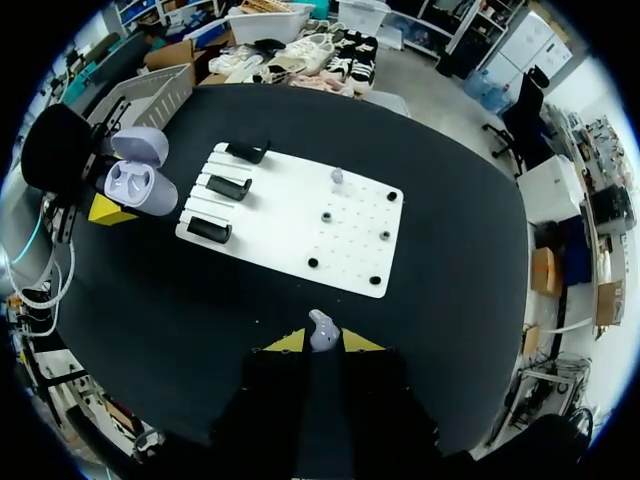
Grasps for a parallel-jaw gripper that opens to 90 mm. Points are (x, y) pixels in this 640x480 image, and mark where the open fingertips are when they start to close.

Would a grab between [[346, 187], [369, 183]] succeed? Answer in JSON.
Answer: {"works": false, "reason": "misses"}

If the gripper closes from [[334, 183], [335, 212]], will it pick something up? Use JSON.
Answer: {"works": false, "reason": "finger_hits_object"}

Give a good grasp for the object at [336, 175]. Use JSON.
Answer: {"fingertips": [[321, 185], [346, 181]]}

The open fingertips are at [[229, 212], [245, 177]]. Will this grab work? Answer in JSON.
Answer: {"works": true}

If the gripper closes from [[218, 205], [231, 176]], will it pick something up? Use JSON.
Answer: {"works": true}

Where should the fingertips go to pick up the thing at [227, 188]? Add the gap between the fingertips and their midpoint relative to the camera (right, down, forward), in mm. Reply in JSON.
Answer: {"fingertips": [[226, 206], [238, 179]], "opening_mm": 42, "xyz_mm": [-123, -78, 254]}

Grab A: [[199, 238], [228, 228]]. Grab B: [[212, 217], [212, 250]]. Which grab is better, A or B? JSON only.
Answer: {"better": "B", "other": "too_narrow"}

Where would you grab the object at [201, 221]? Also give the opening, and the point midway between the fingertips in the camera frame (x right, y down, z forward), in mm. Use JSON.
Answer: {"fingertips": [[208, 249], [219, 218]], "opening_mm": 43, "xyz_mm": [-140, -22, 240]}

